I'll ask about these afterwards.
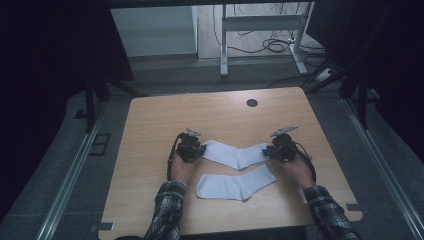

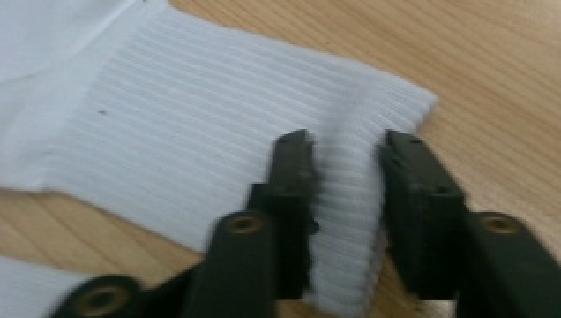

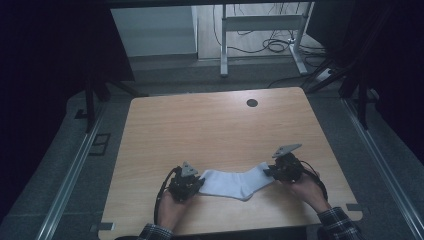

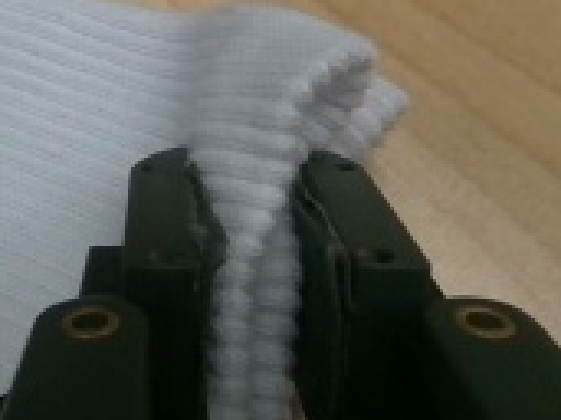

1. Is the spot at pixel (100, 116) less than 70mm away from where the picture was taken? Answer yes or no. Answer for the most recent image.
no
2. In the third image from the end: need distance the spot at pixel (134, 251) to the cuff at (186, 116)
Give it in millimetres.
42mm
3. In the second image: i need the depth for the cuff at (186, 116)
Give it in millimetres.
115mm
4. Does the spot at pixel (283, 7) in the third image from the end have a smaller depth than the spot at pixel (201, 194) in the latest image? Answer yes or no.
no
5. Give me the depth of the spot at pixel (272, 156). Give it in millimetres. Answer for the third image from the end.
87mm
